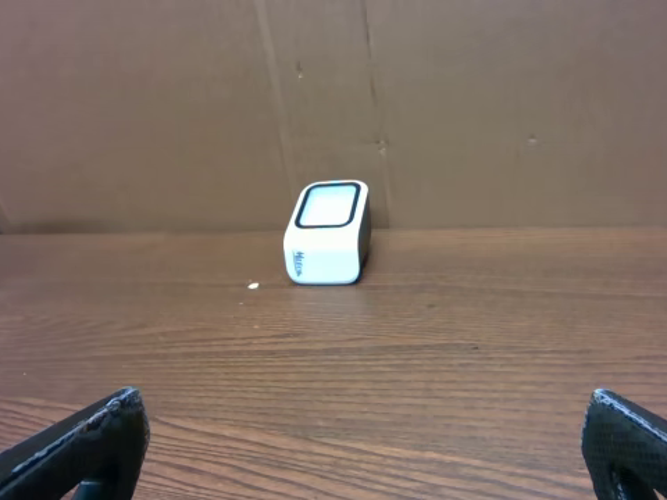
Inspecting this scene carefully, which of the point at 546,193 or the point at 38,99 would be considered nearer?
the point at 546,193

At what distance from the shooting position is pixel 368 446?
0.32 m

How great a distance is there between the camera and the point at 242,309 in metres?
0.52

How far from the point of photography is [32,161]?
0.85 meters

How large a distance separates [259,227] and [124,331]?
284 mm

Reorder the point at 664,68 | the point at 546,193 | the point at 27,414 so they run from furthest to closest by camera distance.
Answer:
the point at 546,193 → the point at 664,68 → the point at 27,414

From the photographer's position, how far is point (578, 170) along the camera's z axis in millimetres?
539

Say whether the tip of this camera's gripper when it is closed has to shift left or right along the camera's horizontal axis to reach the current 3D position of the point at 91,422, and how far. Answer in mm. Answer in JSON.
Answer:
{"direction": "left", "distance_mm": 48}

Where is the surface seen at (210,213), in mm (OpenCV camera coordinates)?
(-203, -61, 765)

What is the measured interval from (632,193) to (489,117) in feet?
0.66

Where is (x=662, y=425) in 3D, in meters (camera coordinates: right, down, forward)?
(0.054, 0.029, 0.071)

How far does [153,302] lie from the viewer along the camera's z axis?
567 mm

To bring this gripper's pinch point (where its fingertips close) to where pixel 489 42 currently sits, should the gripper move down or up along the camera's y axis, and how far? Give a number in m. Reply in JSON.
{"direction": "up", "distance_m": 0.277}

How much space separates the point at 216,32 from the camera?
0.62m

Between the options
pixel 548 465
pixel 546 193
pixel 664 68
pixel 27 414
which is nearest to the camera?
pixel 548 465

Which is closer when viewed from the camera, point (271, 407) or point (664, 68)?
point (271, 407)

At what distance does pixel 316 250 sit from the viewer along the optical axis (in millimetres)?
516

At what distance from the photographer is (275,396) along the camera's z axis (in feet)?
1.24

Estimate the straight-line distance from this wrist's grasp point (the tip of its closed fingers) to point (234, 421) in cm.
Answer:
29.6

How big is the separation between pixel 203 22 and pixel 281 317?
42.3 centimetres

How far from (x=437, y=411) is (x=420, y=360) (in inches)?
2.39

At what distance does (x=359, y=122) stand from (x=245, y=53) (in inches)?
7.21

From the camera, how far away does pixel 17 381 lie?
45.9cm

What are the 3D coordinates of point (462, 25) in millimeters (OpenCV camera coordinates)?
(151, -263, 516)

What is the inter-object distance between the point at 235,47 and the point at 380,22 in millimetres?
206

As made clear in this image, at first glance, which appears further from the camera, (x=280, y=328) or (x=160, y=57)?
(x=160, y=57)

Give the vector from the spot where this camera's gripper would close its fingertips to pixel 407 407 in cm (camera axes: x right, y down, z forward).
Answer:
(5.1, 8.6, 24.6)
